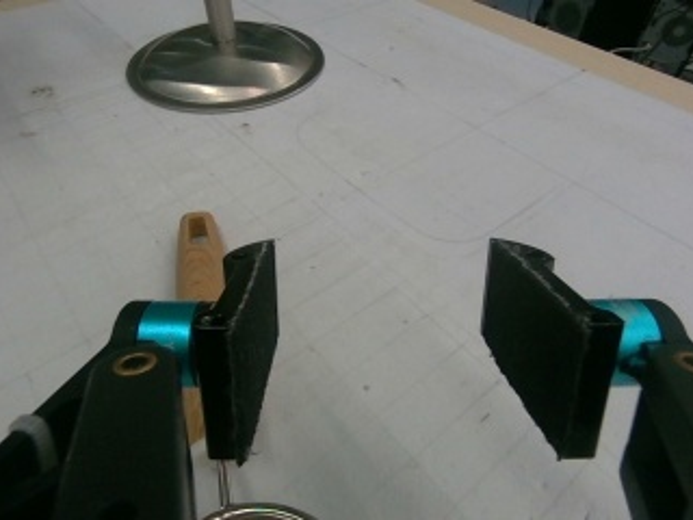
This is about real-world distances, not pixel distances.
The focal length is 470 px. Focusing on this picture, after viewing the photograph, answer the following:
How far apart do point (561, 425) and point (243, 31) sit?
37.7 cm

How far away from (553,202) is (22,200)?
0.941 feet

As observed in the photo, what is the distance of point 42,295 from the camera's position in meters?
0.206

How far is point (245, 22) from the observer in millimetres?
386

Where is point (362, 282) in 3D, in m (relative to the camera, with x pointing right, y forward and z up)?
(0.007, 0.215, -0.010)

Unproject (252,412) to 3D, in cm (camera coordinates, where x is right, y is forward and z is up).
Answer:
(-1.6, 8.0, -2.6)

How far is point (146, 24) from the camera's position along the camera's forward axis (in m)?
0.409

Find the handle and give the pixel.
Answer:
(198, 254)

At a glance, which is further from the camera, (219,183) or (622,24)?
(622,24)

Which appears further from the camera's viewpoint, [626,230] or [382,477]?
[626,230]

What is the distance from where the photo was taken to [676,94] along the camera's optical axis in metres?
0.337

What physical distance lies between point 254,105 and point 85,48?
0.574ft

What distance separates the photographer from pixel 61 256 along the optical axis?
8.74 inches

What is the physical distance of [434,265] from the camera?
0.733 feet

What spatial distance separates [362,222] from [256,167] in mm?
75

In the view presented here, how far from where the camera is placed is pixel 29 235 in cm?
23.1

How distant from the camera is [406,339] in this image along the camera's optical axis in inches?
7.69
